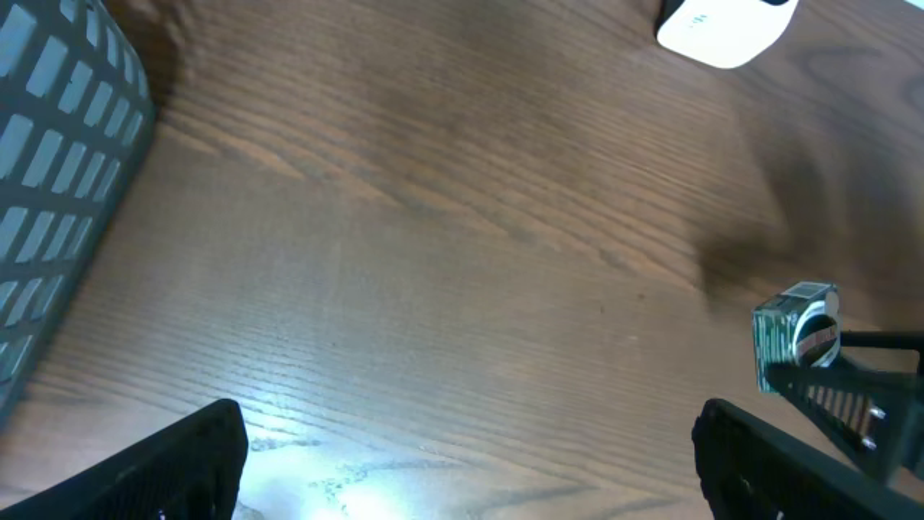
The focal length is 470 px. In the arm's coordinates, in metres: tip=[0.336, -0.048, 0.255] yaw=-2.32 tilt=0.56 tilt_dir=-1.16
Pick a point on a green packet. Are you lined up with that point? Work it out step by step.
Green packet: at (797, 318)
Where the gripper would land: (377, 324)
Gap right in the picture ≈ 0.256 m
Gap up in the picture ≈ 0.009 m
Picture right, in the arm's axes = (cos(yaw), sin(yaw)) = (cos(-2.32), sin(-2.32)) = (-0.681, -0.732)
Picture up, in the arm's axes = (-sin(yaw), cos(yaw)) = (0.732, -0.681)
Move = gap right × picture right + gap up × picture up = 0.256 × (-0.681, -0.732) + 0.009 × (0.732, -0.681) = (-0.168, -0.194) m
Goal = tip + move = (0.336, -0.048) + (-0.168, -0.194) = (0.168, -0.242) m
Length of the move = √((-0.168)² + (-0.194)²) = 0.257 m
Lined up (within 0.02 m)? 0.257 ≥ 0.02, so no
